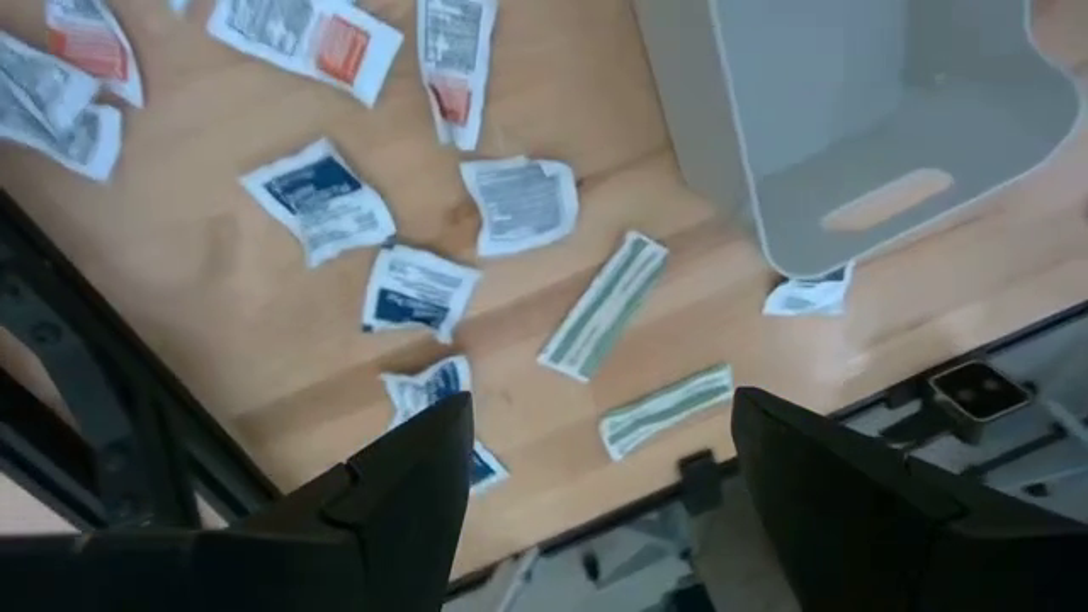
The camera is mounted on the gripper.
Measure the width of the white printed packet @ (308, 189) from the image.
About 2 inches.
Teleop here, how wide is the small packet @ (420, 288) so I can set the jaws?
About 2 inches, judging by the image.
